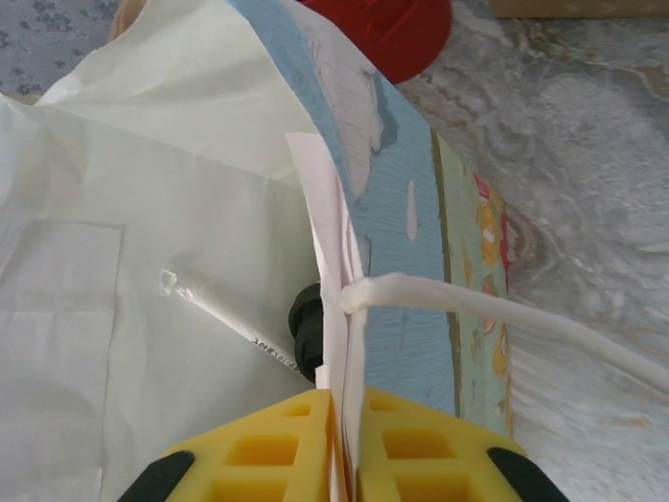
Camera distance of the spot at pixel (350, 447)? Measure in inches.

3

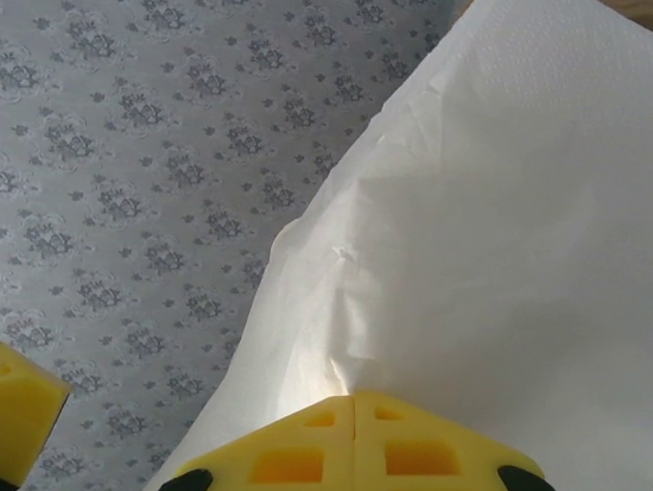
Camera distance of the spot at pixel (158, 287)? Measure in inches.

24

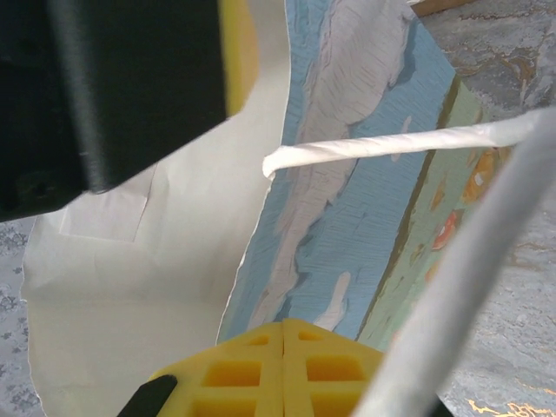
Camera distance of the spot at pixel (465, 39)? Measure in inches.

12

